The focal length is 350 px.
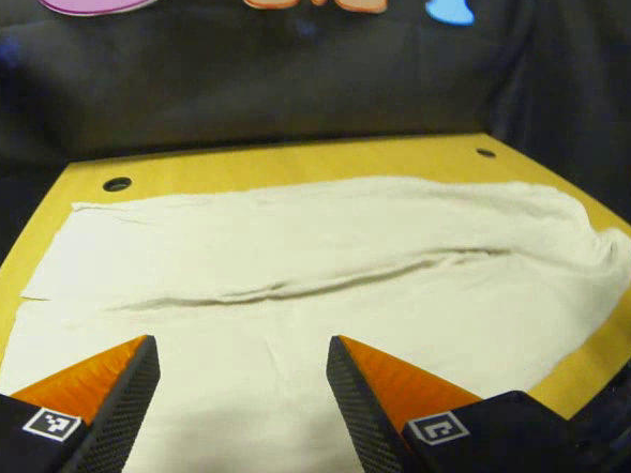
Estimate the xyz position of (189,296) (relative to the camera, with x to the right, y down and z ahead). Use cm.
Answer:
(-10.2, 5.9, 26.6)

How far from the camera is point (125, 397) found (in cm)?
8.9

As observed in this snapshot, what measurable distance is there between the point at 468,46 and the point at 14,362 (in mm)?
861

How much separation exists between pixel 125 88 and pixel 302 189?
33.7 centimetres

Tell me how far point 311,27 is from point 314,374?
54.3 cm

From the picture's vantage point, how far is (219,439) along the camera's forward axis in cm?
17.5

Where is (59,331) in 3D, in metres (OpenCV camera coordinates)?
(-0.202, 0.098, 0.214)

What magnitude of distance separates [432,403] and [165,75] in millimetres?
554

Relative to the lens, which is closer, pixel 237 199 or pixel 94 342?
pixel 94 342

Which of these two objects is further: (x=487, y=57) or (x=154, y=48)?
(x=487, y=57)

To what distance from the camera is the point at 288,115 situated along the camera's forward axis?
0.549 metres

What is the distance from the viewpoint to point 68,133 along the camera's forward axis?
1.439 feet

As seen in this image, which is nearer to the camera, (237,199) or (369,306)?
(369,306)

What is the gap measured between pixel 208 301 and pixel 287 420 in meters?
0.129

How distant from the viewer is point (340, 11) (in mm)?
450

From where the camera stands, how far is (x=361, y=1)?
44.6 centimetres

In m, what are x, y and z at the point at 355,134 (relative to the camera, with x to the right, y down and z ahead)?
(0.080, -0.216, 0.621)

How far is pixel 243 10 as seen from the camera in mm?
409

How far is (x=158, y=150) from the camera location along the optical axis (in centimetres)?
52.2

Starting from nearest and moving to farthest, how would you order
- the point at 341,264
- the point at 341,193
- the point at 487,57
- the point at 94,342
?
the point at 94,342 < the point at 341,264 < the point at 341,193 < the point at 487,57

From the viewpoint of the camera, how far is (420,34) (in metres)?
0.505

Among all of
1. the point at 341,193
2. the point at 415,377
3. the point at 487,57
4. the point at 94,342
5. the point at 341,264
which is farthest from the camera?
the point at 487,57

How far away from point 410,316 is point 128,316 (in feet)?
0.756
